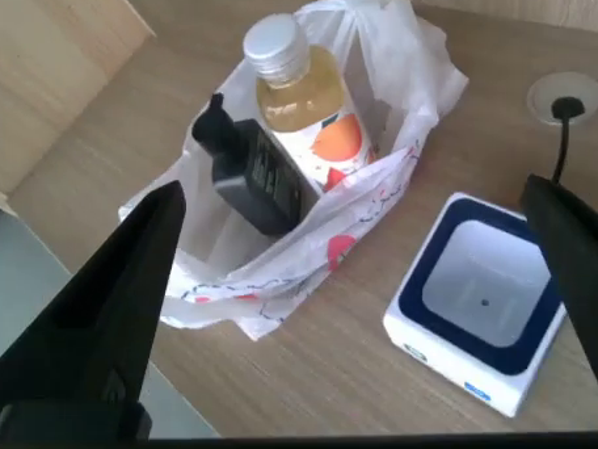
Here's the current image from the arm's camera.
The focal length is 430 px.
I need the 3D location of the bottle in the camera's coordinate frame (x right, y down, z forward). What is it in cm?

(-0.7, -7.6, 30.8)

